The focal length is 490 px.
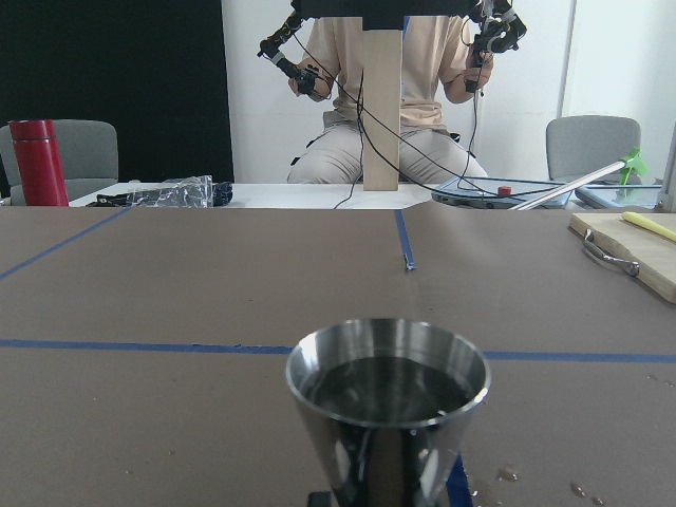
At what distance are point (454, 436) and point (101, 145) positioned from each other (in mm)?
2311

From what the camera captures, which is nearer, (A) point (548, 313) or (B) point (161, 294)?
(A) point (548, 313)

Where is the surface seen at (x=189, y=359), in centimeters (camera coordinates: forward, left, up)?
(33.7, 10.2, -7.1)

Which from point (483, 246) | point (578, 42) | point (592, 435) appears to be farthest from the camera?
point (578, 42)

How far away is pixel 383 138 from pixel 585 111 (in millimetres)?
1713

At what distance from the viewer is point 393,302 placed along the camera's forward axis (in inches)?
16.50

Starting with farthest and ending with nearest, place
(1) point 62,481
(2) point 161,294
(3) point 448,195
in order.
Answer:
(3) point 448,195 > (2) point 161,294 > (1) point 62,481

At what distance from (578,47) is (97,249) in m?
2.522

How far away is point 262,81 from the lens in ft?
8.039

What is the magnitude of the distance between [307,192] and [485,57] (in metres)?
0.592

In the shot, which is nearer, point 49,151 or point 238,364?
point 238,364

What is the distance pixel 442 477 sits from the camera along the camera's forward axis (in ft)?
0.380

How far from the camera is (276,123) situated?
2.516 metres

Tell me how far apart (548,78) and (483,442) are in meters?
2.572

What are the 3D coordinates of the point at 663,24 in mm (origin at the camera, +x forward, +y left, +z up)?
(2329, -1556, 1107)

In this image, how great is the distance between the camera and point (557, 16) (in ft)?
7.653

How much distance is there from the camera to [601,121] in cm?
206.3

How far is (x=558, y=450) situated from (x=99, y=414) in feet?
0.826

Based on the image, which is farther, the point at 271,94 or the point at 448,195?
the point at 271,94

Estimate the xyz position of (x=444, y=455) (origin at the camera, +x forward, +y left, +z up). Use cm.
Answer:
(10.9, -2.3, -4.4)

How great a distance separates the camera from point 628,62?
7.849 ft

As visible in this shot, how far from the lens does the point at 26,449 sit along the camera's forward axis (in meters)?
0.256

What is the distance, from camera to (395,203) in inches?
46.74
